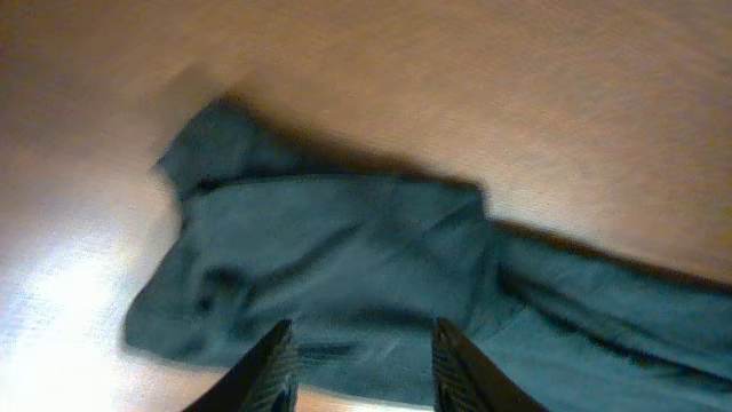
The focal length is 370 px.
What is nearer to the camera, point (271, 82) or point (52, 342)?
point (271, 82)

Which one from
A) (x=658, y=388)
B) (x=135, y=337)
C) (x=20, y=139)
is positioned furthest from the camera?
(x=658, y=388)

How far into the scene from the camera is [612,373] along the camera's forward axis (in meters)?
0.32

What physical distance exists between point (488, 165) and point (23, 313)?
34.8 cm

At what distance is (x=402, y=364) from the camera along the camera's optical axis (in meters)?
0.30

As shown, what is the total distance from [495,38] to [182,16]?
7.45 inches

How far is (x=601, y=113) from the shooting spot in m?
0.26

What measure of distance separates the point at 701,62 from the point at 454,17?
18.2cm

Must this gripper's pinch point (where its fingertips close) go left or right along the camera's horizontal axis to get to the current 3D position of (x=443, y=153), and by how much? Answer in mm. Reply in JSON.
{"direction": "right", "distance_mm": 53}

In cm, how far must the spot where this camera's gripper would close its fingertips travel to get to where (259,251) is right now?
16.8

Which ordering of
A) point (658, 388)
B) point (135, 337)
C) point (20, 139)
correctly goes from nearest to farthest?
point (20, 139) < point (135, 337) < point (658, 388)

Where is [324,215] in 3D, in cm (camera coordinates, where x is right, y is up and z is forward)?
(-2.8, -0.6, 24.2)

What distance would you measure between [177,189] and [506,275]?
0.24 metres

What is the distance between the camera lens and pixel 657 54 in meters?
0.25

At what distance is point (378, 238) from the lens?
0.25 meters

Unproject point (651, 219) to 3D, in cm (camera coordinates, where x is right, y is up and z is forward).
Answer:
(22.6, -1.0, 29.4)

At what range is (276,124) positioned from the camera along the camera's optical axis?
23.7 cm

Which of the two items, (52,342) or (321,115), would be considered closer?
(321,115)

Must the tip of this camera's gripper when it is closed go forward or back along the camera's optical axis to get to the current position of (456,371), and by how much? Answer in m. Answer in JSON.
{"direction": "back", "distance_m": 0.025}

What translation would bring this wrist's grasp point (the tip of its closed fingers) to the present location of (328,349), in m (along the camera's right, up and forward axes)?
(-0.029, -0.076, 0.191)

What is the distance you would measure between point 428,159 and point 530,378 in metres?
0.22

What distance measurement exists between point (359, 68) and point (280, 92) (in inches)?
2.02

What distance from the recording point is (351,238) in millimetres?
247

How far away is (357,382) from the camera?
1.024 feet

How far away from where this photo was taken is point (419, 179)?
25.8 cm

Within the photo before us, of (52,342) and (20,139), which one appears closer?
(20,139)

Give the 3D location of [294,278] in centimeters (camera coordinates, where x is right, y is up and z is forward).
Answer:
(-5.0, -4.9, 25.1)
